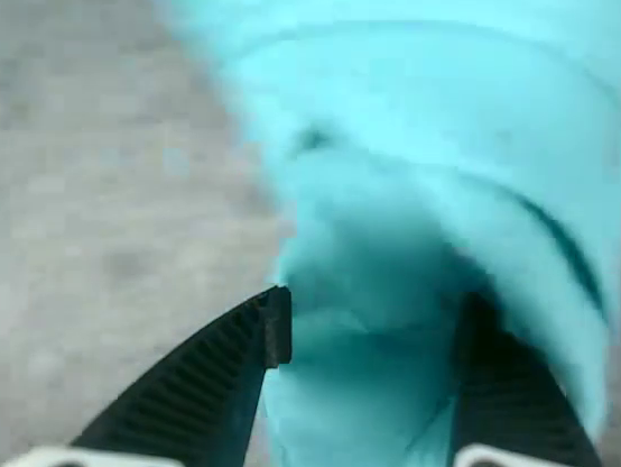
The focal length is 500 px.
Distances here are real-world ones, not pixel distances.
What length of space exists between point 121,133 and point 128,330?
0.194 ft

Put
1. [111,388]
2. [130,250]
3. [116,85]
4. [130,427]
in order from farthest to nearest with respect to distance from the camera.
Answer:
[111,388]
[130,250]
[116,85]
[130,427]

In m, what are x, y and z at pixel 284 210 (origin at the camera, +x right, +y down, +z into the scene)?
(-0.007, -0.006, 0.126)

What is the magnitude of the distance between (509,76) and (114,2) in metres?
0.083

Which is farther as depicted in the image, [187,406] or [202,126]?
[202,126]

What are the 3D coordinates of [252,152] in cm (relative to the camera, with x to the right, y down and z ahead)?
(-1.4, -1.9, 12.0)

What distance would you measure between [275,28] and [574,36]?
0.060m

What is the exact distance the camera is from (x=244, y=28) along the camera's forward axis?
4.24 inches

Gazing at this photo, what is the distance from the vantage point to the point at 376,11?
99 mm

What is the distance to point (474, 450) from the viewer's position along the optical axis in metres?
0.075

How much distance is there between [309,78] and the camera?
10.5 cm

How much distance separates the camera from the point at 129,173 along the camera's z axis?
4.92 inches

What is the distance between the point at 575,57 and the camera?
99 mm

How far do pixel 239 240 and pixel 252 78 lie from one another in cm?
4.2

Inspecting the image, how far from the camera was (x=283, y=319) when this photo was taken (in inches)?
4.66

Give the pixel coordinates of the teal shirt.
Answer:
(427, 120)

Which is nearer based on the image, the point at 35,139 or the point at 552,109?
the point at 552,109

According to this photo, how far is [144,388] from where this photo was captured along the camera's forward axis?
3.65 inches
